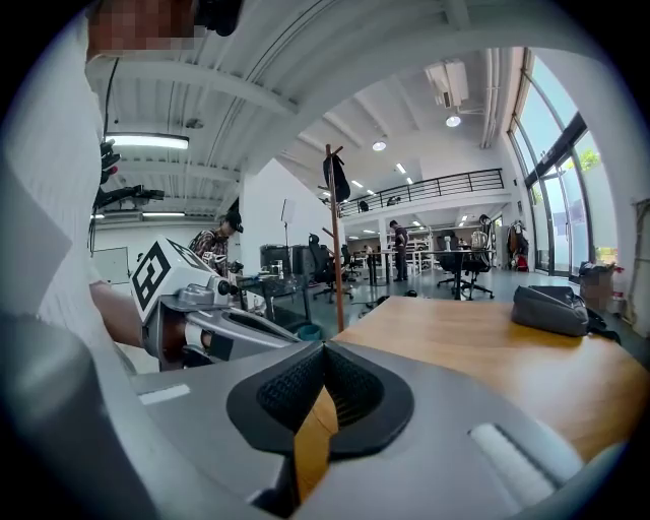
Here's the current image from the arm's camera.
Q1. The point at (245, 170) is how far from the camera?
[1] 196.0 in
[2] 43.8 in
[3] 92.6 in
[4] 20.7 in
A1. [3] 92.6 in

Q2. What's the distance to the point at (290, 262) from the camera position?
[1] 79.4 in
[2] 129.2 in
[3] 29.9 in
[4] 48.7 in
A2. [2] 129.2 in

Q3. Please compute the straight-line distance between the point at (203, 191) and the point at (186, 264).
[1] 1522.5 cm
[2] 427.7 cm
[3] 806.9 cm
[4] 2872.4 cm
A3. [2] 427.7 cm

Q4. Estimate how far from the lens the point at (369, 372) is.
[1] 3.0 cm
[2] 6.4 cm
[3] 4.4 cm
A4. [2] 6.4 cm

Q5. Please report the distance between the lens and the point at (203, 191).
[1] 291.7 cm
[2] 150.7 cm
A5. [1] 291.7 cm

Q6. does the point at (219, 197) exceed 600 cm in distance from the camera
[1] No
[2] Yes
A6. [1] No

